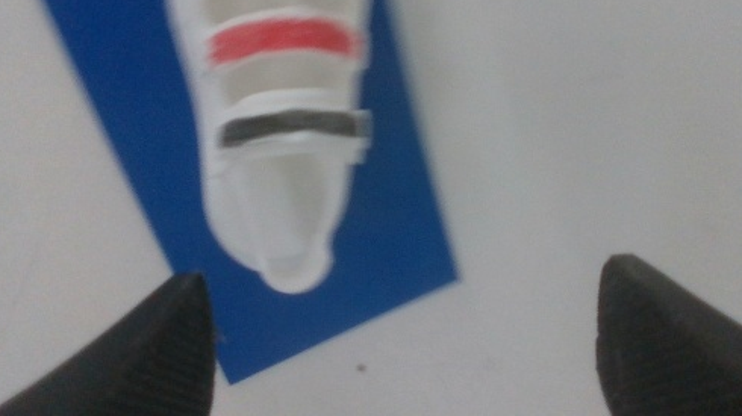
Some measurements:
left/right shift for the shoe at (280,62): left 4 centimetres
the shoe at (280,62) up/down from approach axis (gripper frame): up 2 centimetres
forward gripper travel left to the shoe at (280,62): 9 centimetres
